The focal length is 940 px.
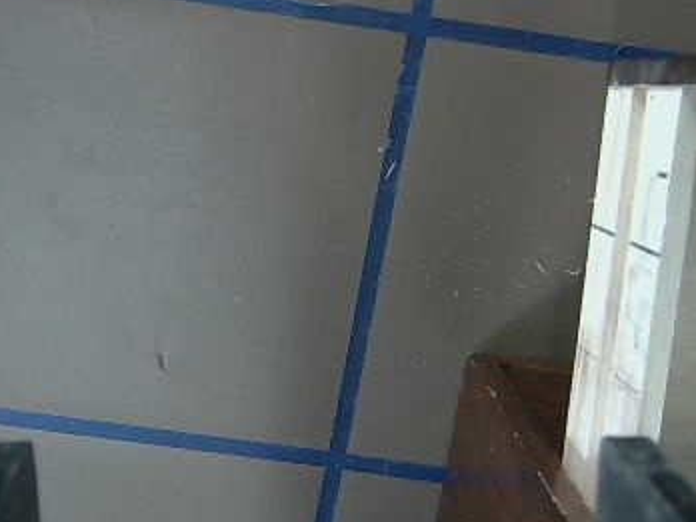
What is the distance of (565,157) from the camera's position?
48.1cm

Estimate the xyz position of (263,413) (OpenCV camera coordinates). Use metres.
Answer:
(-0.046, 0.082, 0.505)

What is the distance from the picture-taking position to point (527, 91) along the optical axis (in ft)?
1.540

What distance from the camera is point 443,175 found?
47.8 centimetres

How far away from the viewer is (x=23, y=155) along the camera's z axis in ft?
1.486

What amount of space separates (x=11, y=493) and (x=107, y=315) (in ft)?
1.200

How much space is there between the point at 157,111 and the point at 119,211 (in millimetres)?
55

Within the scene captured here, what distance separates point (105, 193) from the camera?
46.3 cm

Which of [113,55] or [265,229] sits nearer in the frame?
[113,55]

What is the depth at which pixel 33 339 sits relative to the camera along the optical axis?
18.94 inches

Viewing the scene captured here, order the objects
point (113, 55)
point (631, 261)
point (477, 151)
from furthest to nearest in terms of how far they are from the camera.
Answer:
point (477, 151) → point (113, 55) → point (631, 261)

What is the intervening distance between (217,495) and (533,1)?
0.307 meters

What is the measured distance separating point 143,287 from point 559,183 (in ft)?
0.717

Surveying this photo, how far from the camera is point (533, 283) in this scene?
498 millimetres

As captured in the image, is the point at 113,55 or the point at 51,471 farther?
the point at 51,471

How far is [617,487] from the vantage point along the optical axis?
0.142 m

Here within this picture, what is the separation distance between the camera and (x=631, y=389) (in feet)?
1.131

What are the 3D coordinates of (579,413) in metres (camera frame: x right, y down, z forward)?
(0.093, 0.061, 0.394)

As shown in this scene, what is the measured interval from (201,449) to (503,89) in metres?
0.247

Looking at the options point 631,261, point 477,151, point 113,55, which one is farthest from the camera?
point 477,151

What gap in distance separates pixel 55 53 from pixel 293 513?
0.278 m

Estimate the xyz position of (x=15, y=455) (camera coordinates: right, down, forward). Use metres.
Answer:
(-0.048, 0.028, 0.133)

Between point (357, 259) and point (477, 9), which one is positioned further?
point (357, 259)
